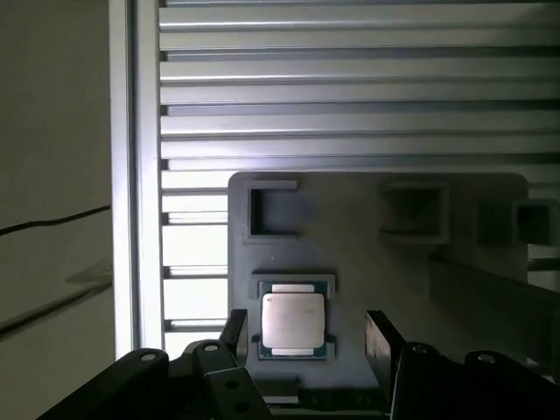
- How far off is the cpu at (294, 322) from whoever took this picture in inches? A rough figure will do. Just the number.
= 9
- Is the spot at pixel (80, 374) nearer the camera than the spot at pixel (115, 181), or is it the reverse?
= spot at pixel (115, 181)
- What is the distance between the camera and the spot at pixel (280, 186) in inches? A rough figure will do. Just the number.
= 8
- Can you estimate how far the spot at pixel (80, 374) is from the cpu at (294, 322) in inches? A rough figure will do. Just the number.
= 46
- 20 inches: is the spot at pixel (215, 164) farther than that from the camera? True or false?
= false
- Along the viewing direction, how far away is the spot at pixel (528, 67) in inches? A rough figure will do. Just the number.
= 10
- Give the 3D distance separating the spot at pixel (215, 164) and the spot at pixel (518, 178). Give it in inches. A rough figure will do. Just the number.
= 9
